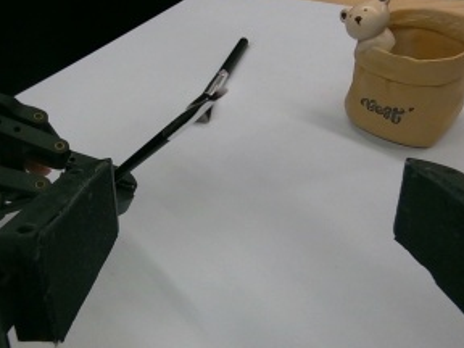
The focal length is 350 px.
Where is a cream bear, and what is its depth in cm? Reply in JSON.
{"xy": [366, 16], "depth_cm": 22.4}
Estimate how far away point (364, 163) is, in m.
0.27
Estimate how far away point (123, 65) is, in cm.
47.5
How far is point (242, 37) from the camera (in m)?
0.43
